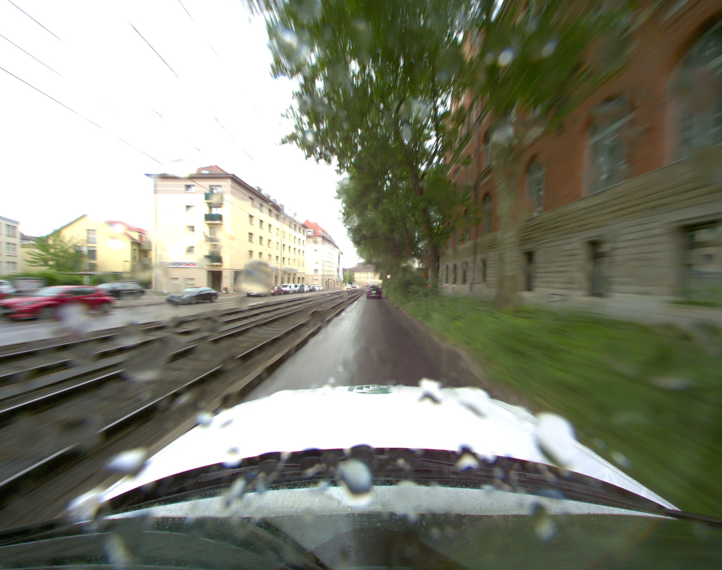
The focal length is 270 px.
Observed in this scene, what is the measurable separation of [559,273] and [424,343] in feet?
23.1

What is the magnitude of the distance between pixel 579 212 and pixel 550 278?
266 centimetres

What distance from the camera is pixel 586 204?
9117 millimetres

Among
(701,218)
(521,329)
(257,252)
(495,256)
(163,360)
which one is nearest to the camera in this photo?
(521,329)

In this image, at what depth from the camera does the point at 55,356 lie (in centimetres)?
623

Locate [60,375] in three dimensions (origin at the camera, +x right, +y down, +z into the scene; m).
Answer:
(-5.66, 1.69, 4.99)

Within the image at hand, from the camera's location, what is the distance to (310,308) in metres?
18.0

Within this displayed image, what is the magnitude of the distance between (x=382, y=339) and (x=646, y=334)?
17.9 feet

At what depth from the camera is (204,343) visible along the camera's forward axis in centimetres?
691

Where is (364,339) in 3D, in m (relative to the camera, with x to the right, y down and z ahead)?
(-0.04, 1.57, 7.66)

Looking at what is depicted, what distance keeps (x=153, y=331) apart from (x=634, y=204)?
15.1 m

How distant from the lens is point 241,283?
40230 millimetres

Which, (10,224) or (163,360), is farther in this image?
(10,224)

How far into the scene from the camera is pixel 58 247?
41.1 m

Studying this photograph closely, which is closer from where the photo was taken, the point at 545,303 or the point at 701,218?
the point at 545,303

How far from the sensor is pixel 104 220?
1787 inches

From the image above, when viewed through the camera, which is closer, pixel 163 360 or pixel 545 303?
pixel 545 303

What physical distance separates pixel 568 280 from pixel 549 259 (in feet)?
4.95

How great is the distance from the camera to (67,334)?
8.73m

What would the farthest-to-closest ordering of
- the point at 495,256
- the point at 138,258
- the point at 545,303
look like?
the point at 138,258, the point at 495,256, the point at 545,303

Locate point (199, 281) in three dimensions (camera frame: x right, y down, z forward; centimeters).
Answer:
(-2264, -24, 3668)

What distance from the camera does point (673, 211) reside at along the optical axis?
637cm

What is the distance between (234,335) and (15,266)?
69201 mm
